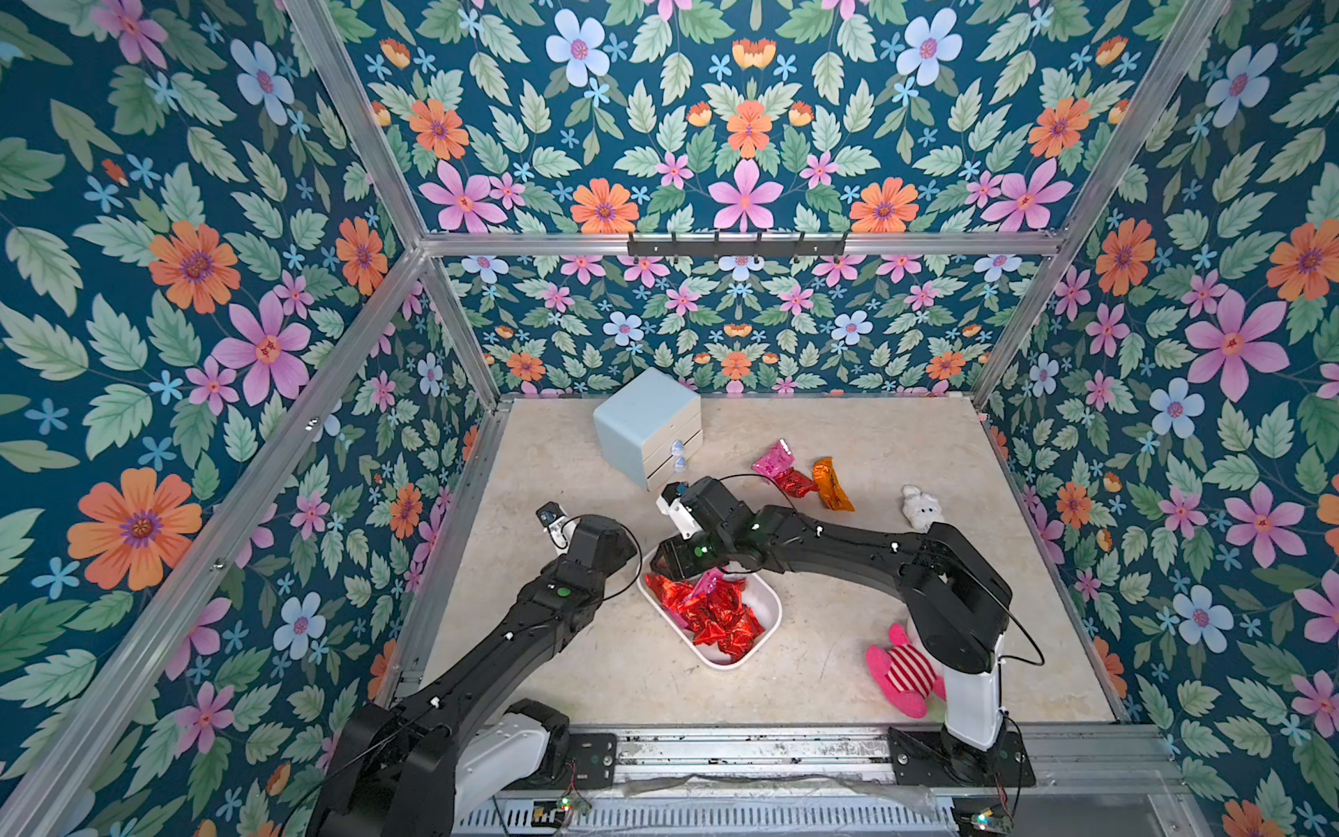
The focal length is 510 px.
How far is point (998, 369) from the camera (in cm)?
117.4
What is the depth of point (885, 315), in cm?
109.5
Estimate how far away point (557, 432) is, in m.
1.166
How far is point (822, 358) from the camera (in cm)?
118.2
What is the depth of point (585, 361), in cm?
118.7
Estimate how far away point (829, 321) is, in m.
1.109
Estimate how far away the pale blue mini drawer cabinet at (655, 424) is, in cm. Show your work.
Opposite edges: (619, 460), (691, 388)
Physical size ≈ 20.2 cm
Size in the image = sqrt((691 - 619)^2 + (460 - 388)^2) = 102 px
Depth = focal length * physical size / size in the image = 510 * 20.2 / 102 = 101.0 cm
